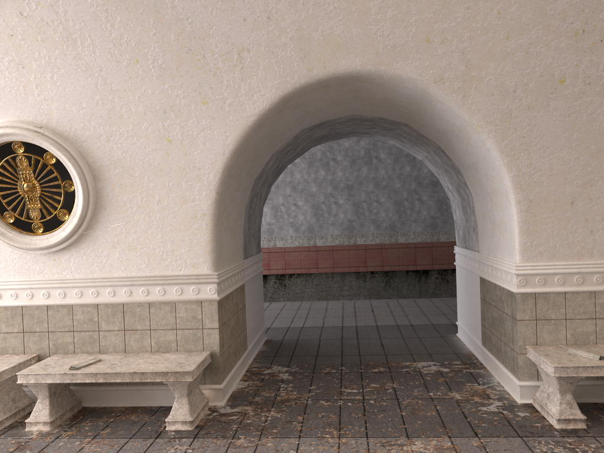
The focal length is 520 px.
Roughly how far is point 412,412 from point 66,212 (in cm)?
359

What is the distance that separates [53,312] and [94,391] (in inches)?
33.0

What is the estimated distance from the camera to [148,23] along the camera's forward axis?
13.0 feet

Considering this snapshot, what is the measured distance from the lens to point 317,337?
741 centimetres

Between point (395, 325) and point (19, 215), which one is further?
point (395, 325)

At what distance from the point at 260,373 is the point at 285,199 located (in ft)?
24.2

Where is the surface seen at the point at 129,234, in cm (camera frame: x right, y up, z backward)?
(-160, -7, -486)

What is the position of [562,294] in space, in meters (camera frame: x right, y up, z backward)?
(2.27, -0.59, -4.57)

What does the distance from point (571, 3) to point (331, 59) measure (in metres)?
1.77

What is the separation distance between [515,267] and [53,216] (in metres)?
4.43

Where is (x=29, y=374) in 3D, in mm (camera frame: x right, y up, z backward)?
(-2270, -1232, -4363)

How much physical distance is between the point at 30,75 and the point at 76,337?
2.38m

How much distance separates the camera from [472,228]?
20.2ft

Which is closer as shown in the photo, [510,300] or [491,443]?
[491,443]

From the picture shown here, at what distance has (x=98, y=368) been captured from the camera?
440 cm

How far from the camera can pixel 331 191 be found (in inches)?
498

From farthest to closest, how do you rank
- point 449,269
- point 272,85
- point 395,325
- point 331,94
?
1. point 449,269
2. point 395,325
3. point 331,94
4. point 272,85

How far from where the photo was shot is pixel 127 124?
451cm

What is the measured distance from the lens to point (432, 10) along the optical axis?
150 inches

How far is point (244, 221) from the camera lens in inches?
242

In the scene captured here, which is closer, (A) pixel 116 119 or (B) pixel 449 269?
(A) pixel 116 119

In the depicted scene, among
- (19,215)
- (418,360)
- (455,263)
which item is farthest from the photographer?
(455,263)

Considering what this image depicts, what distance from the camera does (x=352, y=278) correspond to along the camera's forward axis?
12985 mm
